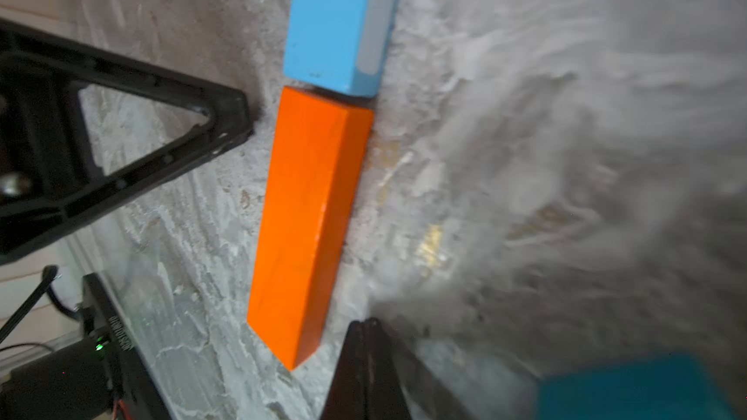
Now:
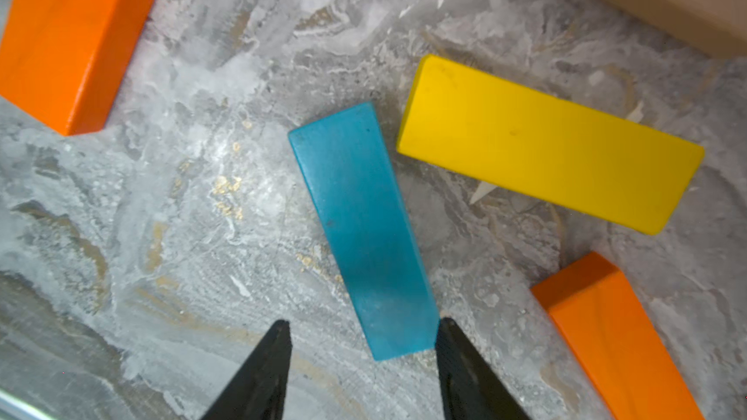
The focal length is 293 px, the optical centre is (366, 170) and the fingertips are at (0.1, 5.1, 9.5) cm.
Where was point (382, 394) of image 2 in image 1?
out of view
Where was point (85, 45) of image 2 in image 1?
[298, 290]
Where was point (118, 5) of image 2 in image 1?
[318, 250]
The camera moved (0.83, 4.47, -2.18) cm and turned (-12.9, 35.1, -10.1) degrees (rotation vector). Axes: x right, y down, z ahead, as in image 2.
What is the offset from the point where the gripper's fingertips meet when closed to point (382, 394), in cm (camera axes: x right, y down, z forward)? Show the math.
Same point in image 1: out of view, so can't triangulate
Estimated depth: about 13.6 cm
Right of the camera: about 0.8 cm
Down from the camera: about 9.7 cm
From the fingertips = (right, down, depth) - fingertips = (0.8, 9.7, 13.6) - (0.1, 5.1, 9.5) = (0.7, 4.6, 4.1) cm
Between the fingers? no
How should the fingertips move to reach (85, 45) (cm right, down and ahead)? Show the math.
Same point in image 1: (298, 290)
Lens distortion: small, but non-square pixels can throw off triangulation
Estimated depth: about 9.1 cm
Right of the camera: about -8.7 cm
Down from the camera: about -3.6 cm
From the fingertips = (right, down, depth) - fingertips = (-8.7, -3.6, 9.1) - (0.1, 5.1, 9.5) = (-8.8, -8.7, -0.4) cm
Between the fingers? no
